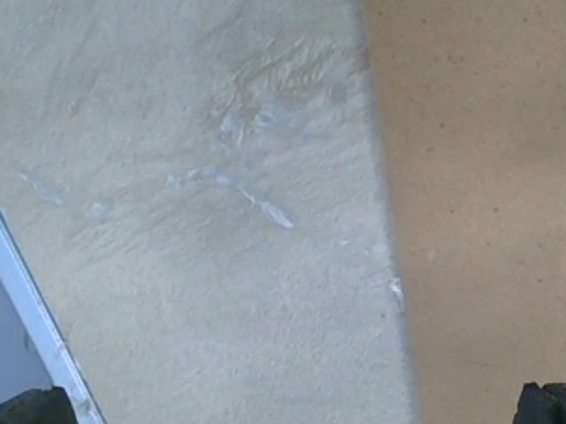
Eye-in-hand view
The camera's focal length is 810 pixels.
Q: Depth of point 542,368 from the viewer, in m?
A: 0.219 m
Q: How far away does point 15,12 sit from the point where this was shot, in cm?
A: 21.2 cm
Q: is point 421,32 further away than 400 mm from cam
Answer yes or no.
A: no
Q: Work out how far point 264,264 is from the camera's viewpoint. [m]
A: 0.224 m
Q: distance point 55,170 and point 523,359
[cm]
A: 14.0 cm
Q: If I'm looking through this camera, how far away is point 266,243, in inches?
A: 8.7 in
